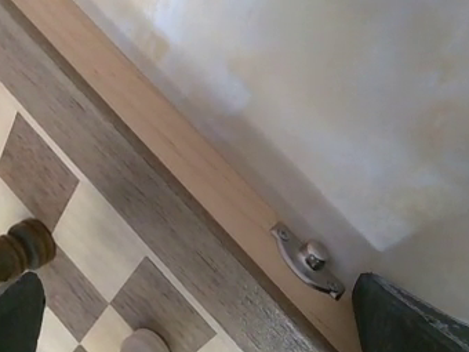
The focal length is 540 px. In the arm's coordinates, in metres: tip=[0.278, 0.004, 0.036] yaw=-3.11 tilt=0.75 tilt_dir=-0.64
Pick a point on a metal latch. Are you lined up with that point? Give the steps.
Metal latch: at (308, 262)
Spot straight below the gripper: (200, 284)
Gap right in the picture ~ 0.022 m
Gap up in the picture ~ 0.005 m
Picture right, in the arm's axes = (cos(yaw), sin(yaw)) = (cos(-3.11), sin(-3.11)) = (-1.000, -0.032)
Picture up, in the arm's axes = (-sin(yaw), cos(yaw)) = (0.032, -1.000)
Move = gap right * picture right + gap up * picture up = 0.022 * (-1.000, -0.032) + 0.005 * (0.032, -1.000) = (-0.022, -0.006) m
New position = tip + move = (0.278, 0.004) + (-0.022, -0.006) = (0.256, -0.002) m
Distance to move = sqrt((-0.022)**2 + (-0.006)**2) = 0.023 m
Lined up (within 0.02 m)? 0.023 >= 0.02, so no
